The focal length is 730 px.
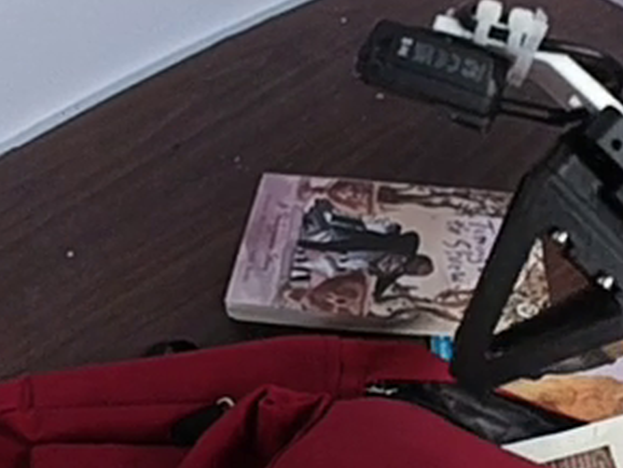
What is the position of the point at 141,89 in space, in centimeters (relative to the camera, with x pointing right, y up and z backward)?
(-14.9, 12.3, -61.1)

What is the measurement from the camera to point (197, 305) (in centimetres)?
45.5

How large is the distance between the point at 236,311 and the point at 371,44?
0.233m

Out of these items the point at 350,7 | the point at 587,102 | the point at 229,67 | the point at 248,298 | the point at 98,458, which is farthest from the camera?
the point at 350,7

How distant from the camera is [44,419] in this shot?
35.5 centimetres

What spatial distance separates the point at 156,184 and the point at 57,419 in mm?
219

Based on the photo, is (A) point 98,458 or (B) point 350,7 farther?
(B) point 350,7

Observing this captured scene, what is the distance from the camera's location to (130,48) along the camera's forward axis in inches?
24.68

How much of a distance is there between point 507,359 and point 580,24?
556 mm

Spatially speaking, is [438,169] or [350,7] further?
[350,7]

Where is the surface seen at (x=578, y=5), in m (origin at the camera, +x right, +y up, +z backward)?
(0.282, 0.248, -0.716)

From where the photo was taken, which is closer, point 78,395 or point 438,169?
point 78,395

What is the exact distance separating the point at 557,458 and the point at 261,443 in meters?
0.133

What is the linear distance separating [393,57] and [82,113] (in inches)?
16.31

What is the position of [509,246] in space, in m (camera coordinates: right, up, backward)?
(0.064, -0.004, -0.230)

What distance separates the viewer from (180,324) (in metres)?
0.446

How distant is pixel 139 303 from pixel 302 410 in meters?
0.173

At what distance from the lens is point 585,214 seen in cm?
21.5

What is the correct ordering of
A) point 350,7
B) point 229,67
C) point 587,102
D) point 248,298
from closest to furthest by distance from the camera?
1. point 587,102
2. point 248,298
3. point 229,67
4. point 350,7

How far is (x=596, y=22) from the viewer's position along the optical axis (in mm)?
691

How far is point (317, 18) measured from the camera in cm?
68.7

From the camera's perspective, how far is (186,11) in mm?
649

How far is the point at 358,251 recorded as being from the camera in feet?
1.542
